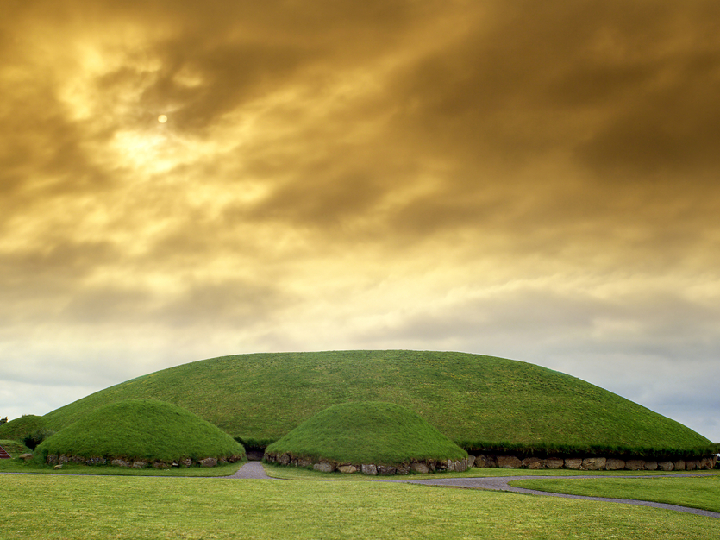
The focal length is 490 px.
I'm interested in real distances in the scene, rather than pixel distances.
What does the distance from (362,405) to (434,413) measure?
21603 mm

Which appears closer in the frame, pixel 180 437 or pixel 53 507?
pixel 53 507

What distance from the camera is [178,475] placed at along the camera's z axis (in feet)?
134

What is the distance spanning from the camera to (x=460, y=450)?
52.8 meters

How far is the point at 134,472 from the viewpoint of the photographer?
41.4 m

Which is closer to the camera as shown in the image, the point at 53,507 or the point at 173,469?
the point at 53,507

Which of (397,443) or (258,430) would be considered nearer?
(397,443)

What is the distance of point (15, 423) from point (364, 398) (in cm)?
5037

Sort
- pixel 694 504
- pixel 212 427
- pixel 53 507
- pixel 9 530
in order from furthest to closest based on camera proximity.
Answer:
pixel 212 427 > pixel 694 504 > pixel 53 507 > pixel 9 530

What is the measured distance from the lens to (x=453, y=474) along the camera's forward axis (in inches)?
1785

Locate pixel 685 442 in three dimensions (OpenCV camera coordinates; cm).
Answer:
(4639, 2480, 7137)

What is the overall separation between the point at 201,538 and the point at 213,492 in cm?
1226

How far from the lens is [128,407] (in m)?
51.5

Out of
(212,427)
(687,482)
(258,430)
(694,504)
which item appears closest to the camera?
(694,504)

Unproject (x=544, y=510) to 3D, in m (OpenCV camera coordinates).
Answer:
(8.52, 11.19, 22.88)

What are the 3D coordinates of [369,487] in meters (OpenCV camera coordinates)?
(0.56, 13.74, 30.58)

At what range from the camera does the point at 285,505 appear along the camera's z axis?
22.4m

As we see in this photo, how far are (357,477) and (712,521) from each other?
1003 inches

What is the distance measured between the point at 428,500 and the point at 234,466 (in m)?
30.0

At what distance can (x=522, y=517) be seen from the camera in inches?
823

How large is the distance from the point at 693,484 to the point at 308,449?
3292cm

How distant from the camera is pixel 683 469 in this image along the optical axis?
6713 cm

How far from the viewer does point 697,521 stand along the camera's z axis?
23.0 meters
